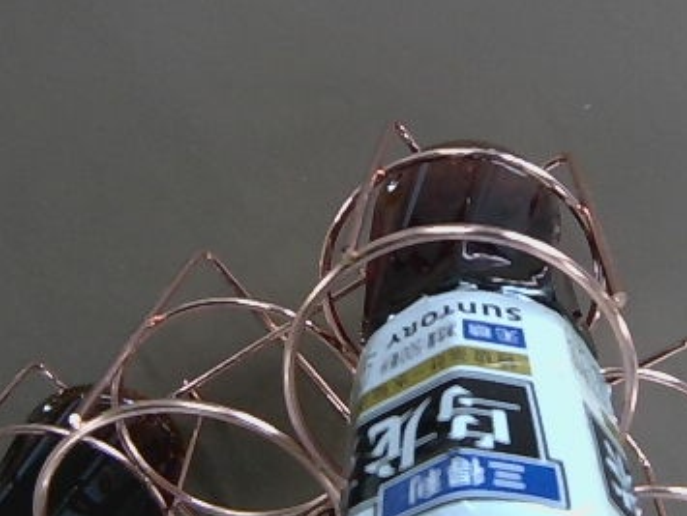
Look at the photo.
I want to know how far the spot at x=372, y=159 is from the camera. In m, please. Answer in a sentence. In this image, the depth of the spot at x=372, y=159 is roughly 0.354 metres.
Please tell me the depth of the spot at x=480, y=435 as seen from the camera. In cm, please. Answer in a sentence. The spot at x=480, y=435 has a depth from the camera of 17.4 centimetres.
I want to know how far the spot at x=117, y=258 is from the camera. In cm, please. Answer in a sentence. Along the camera's viewing axis, the spot at x=117, y=258 is 38.0 centimetres out.
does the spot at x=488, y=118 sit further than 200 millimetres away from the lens Yes
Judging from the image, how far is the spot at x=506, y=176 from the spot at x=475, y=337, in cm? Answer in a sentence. The real-world distance between the spot at x=506, y=176 and the spot at x=475, y=337 is approximately 6.9 centimetres.
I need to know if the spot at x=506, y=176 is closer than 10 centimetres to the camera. No
